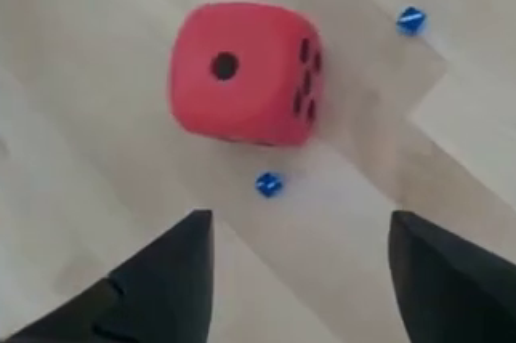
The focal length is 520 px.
**the depth at the small blue die at x=270, y=181?**
364 mm

**open gripper how much for the red die at x=245, y=69?**
100 mm

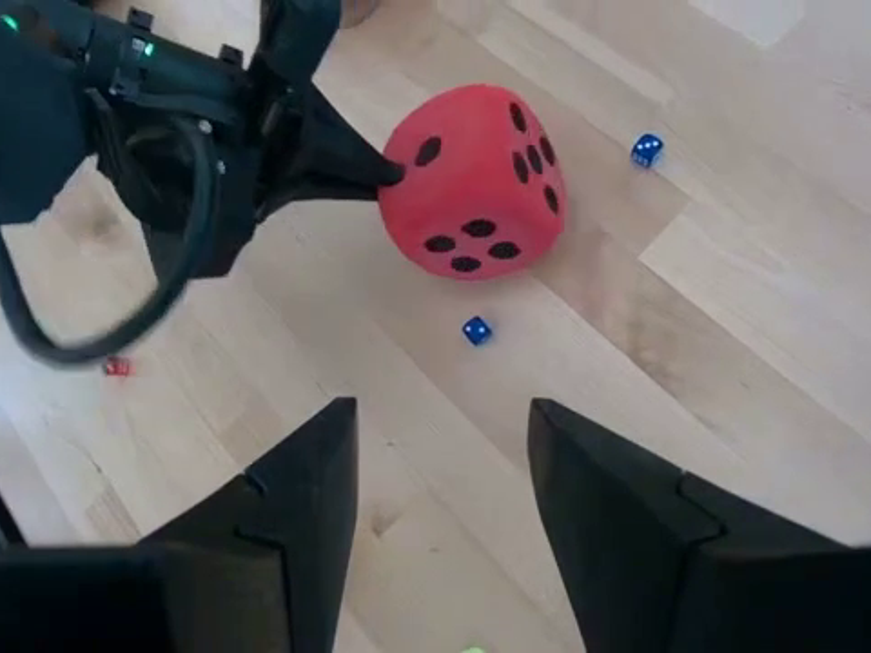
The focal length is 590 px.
**the depth at the small blue die at x=648, y=146?**
347 mm

